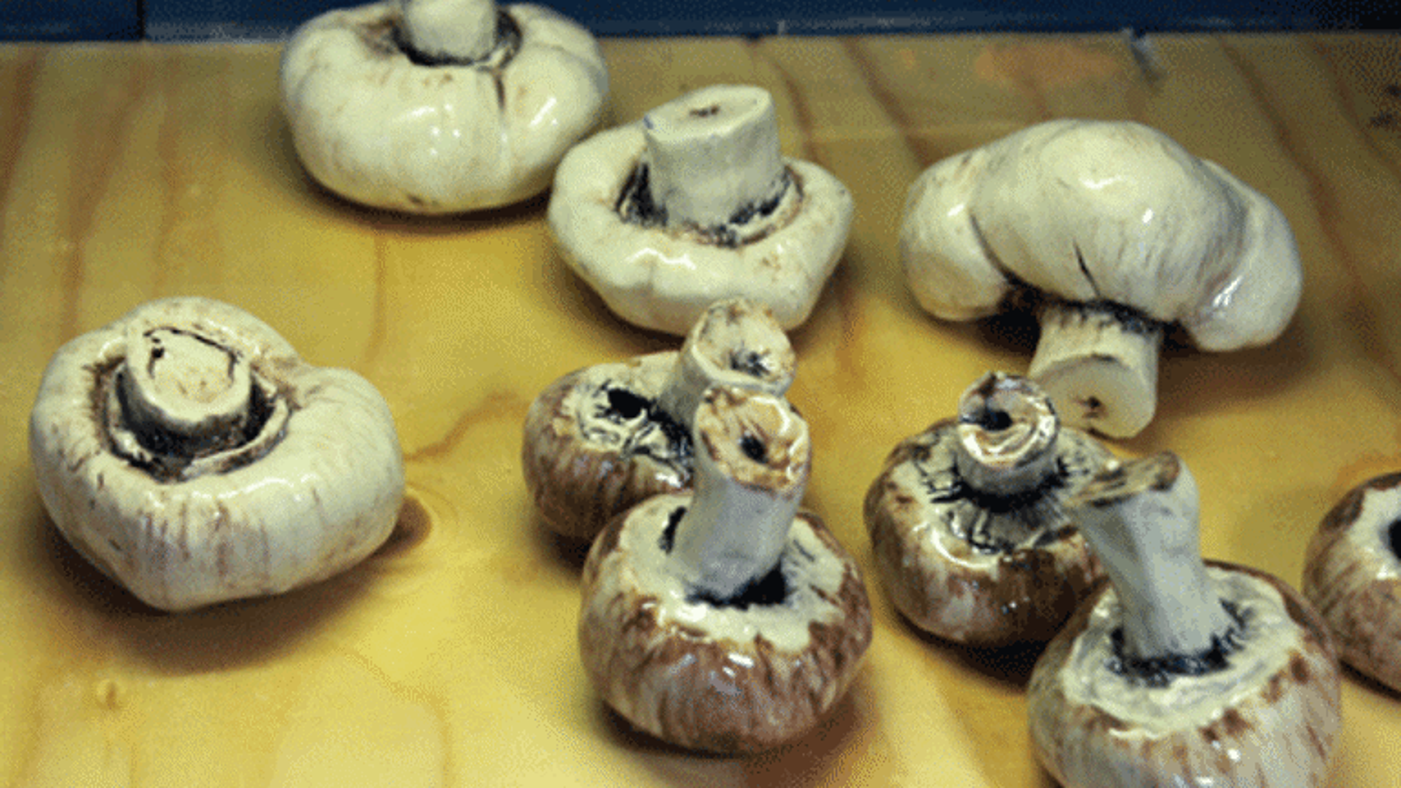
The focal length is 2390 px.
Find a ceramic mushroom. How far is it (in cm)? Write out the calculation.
Location: (1100, 256)
Endpoints: (903, 219), (1297, 296)
Apparent size = sqrt((1297 - 903)^2 + (296 - 219)^2) = 401 px
Physical size ≈ 6.4 cm
Depth = focal length * physical size / apparent size = 2390 * 6.4 / 401 = 38.1 cm
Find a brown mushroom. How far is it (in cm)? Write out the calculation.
Location: (725, 591)
Endpoints: (699, 748), (757, 394)
Apparent size = sqrt((757 - 699)^2 + (748 - 394)^2) = 359 px
Physical size ≈ 4.7 cm
Depth = focal length * physical size / apparent size = 2390 * 4.7 / 359 = 31.3 cm
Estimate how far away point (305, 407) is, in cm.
34.8
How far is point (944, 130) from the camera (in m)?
0.470
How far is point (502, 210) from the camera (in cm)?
43.8
